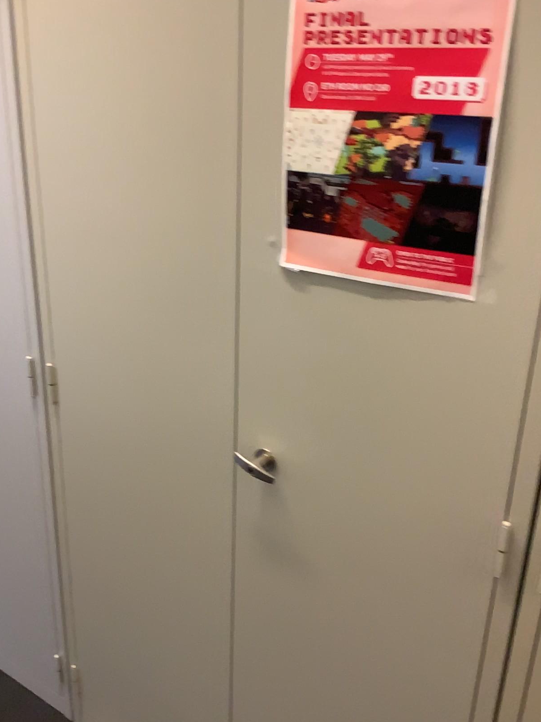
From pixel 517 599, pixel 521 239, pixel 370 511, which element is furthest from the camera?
pixel 370 511

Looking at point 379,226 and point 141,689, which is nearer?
point 379,226

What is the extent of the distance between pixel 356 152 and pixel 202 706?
1.19m

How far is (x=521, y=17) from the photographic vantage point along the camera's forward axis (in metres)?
0.81

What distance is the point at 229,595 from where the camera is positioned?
138 cm

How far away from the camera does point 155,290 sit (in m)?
1.25

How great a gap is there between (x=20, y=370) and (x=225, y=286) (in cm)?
63

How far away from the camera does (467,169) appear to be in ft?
2.90

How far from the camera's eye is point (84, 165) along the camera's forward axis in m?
1.26

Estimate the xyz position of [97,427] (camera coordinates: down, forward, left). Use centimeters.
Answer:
(14, 146, 35)

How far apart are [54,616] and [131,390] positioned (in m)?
0.75

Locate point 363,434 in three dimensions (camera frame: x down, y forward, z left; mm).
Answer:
(112, 1101, -142)

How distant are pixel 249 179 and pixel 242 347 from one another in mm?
274

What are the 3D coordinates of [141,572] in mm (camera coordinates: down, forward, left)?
(444, 1514, 271)

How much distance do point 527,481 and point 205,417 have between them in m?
0.56

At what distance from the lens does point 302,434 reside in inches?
46.0

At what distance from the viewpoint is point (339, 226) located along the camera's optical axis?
3.32 feet

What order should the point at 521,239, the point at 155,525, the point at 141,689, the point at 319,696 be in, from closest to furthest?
the point at 521,239, the point at 319,696, the point at 155,525, the point at 141,689

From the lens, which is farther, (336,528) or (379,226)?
(336,528)

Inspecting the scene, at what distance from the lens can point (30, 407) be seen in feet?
5.11

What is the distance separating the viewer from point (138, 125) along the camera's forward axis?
117cm

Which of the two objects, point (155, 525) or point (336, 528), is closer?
point (336, 528)

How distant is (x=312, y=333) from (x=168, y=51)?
0.49 m
